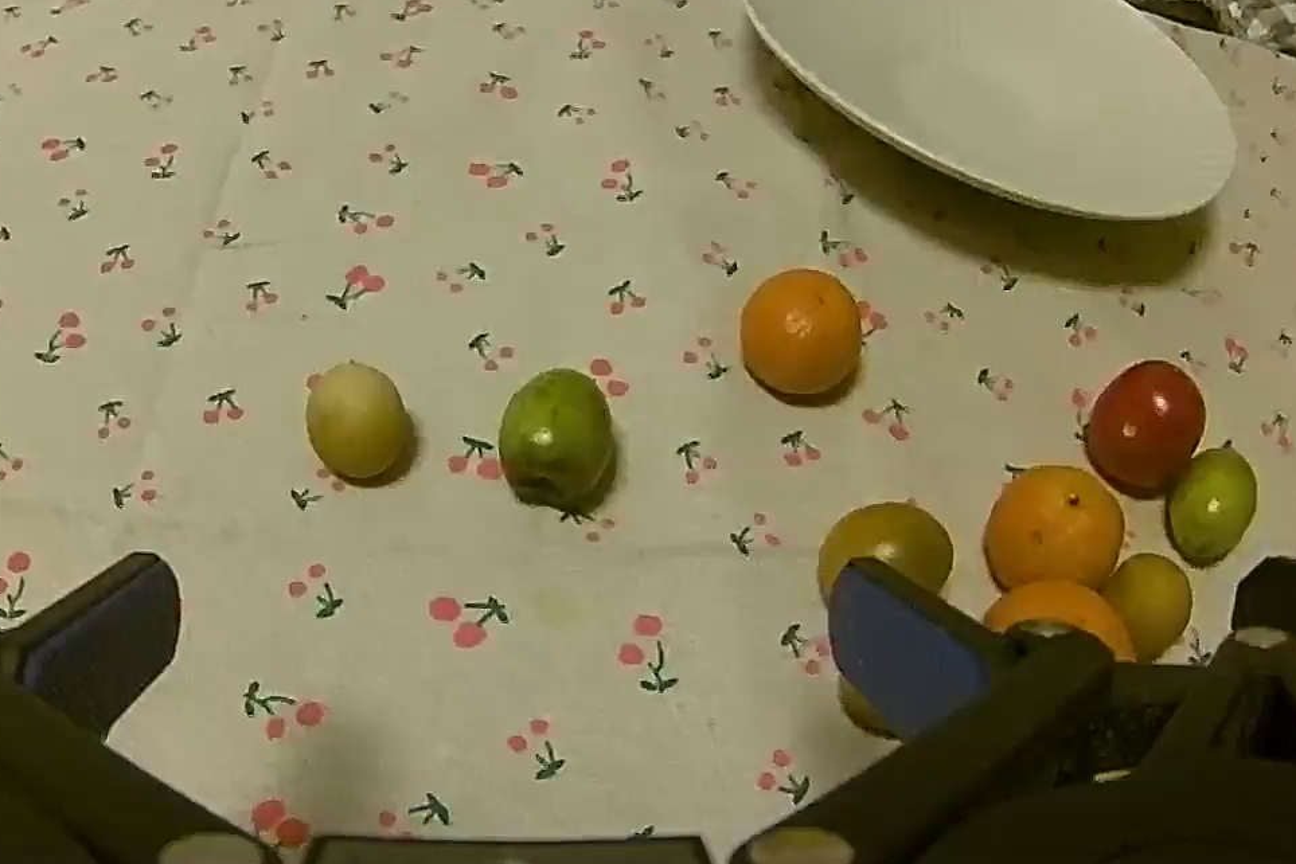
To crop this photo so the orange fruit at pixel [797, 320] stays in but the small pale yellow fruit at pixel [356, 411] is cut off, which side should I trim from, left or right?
left
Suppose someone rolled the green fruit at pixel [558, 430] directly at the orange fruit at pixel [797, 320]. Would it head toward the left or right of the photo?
right
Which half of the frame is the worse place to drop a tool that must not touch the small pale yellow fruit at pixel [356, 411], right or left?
left
